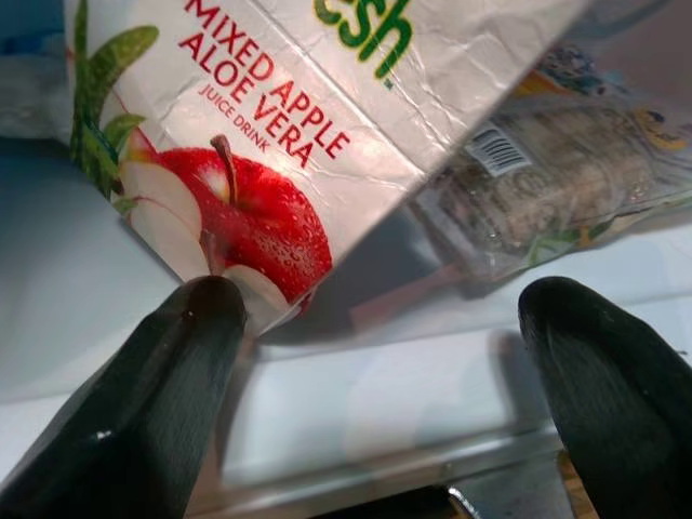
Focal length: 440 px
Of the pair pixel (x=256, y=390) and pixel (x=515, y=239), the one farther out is pixel (x=515, y=239).
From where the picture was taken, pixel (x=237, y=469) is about 10.0 cm away.
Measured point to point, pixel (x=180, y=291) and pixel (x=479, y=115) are 6.5 cm apart.
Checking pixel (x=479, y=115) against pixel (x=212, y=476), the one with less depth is pixel (x=479, y=115).
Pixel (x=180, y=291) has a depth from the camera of 8.7 cm.
